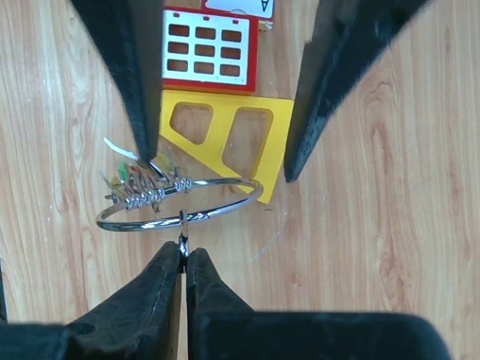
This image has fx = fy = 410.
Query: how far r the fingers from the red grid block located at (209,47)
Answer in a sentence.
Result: The fingertips are 23.4 cm from the red grid block located at (209,47).
